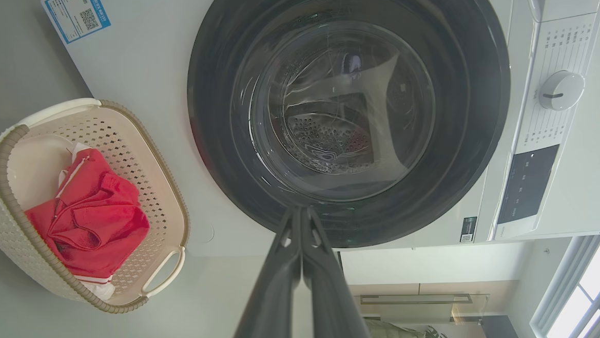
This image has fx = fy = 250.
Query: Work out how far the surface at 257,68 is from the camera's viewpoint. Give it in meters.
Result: 0.346
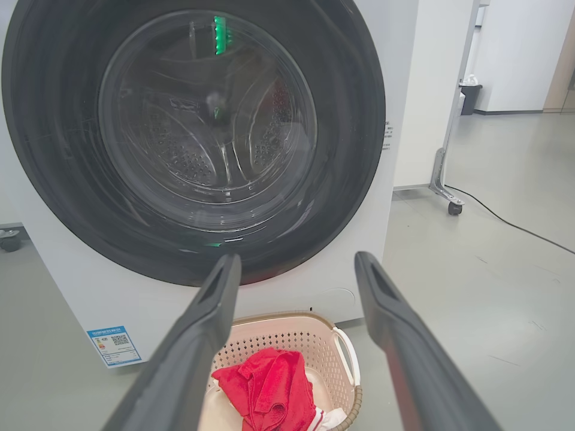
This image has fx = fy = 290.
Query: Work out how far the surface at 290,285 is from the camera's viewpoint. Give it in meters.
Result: 0.510
